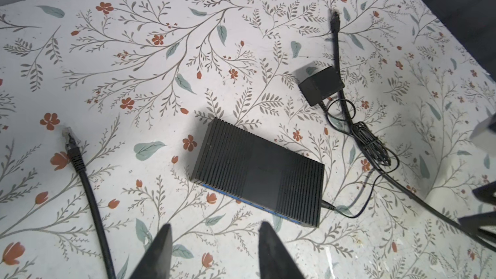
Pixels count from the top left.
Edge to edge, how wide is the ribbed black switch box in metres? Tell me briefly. Maybe 0.066m.
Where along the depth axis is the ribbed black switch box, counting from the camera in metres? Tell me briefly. I'd estimate 0.233m.
